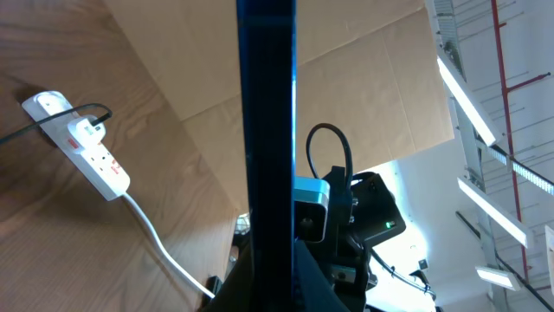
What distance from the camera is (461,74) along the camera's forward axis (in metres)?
3.04

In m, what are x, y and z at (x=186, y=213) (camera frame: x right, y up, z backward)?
(-0.245, -0.152, -0.745)

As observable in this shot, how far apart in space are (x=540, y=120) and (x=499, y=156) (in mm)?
535

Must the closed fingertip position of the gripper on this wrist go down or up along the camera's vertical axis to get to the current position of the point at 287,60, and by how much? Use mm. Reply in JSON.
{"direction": "up", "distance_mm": 53}

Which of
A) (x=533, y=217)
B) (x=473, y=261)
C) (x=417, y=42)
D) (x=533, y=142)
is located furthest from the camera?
(x=473, y=261)

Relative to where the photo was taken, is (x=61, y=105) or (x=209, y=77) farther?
(x=209, y=77)

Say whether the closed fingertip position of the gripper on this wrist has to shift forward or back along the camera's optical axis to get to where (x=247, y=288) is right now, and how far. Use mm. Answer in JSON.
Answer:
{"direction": "back", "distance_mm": 29}

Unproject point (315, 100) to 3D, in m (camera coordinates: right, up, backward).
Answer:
(0.112, 0.173, -0.869)

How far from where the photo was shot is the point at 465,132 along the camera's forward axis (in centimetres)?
345.8

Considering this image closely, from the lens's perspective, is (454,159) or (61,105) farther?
(454,159)

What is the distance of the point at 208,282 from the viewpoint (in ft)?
2.35

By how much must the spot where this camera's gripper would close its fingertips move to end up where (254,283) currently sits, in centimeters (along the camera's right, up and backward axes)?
(-0.5, 0.1, 2.3)

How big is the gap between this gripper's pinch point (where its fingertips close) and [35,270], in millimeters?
430

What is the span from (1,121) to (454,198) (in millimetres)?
4558

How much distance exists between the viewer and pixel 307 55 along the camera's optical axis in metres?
0.81

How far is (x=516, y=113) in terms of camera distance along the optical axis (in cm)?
312.3

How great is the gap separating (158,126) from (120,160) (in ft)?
0.70

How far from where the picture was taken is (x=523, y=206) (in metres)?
3.65

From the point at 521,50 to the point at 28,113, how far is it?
388.8 cm

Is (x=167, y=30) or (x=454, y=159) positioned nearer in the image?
(x=167, y=30)

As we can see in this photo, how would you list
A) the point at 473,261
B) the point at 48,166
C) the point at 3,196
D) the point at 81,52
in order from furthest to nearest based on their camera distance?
the point at 473,261 → the point at 81,52 → the point at 48,166 → the point at 3,196

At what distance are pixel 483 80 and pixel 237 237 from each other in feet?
10.75

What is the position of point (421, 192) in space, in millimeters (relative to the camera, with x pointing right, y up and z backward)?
(1991, -511, -3900)

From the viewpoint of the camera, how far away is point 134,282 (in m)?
0.50

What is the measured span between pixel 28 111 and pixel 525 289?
19.012 feet

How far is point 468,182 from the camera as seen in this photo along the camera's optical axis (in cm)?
369.1

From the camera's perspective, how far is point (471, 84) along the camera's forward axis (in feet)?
9.96
